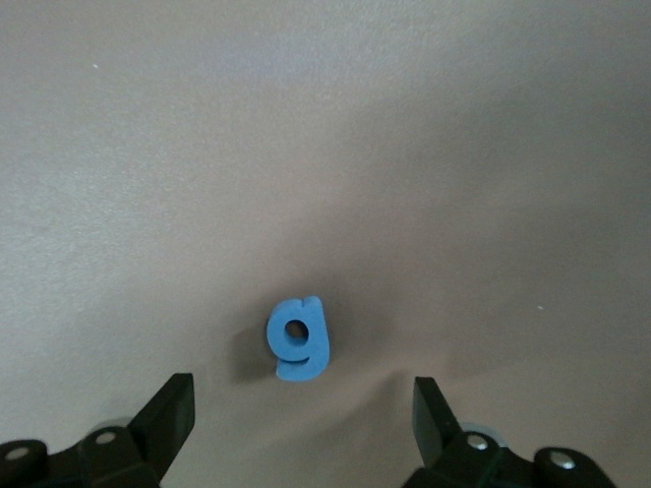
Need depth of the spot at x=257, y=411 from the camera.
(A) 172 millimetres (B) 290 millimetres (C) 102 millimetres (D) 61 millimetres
A

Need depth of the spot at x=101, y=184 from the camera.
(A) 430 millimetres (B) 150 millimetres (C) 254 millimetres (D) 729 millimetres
B

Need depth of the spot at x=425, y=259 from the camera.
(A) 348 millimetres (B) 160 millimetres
B

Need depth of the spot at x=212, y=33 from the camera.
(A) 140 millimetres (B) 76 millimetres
A

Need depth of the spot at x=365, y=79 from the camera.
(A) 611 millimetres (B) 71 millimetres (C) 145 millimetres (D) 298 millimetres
C

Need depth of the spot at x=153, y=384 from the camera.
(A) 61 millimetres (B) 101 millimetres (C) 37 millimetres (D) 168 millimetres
D

